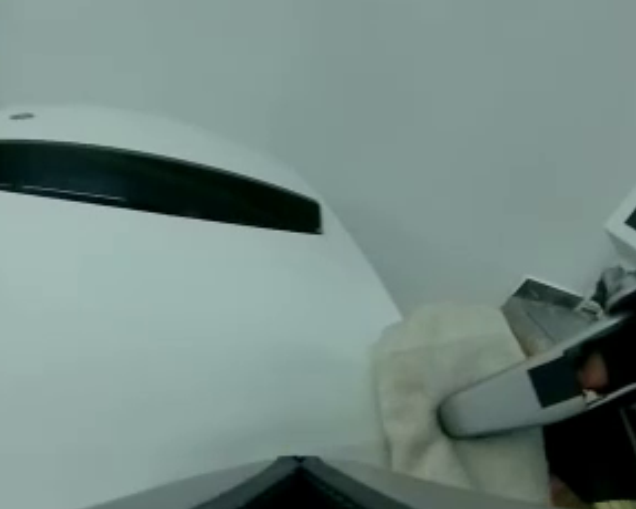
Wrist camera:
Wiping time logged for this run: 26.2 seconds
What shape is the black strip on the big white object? Long and gently curved
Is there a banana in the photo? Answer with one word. No
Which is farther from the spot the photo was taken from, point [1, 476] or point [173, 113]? Comparing how far point [1, 476] and point [173, 113] are from the camera, the farther is point [173, 113].
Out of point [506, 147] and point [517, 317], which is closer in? Comparing point [506, 147] and point [517, 317], the smaller distance from the camera belongs to point [506, 147].
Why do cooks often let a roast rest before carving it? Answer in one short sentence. Resting helps the meat keep its juices when it is cut.
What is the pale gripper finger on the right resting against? The gripper finger is resting against a cream-coloured cloth.
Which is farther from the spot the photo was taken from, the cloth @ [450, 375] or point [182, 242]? Of the cloth @ [450, 375] and point [182, 242], the one with the larger depth is point [182, 242].
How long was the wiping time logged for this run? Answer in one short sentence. The logged wiping time was 26.2 seconds.
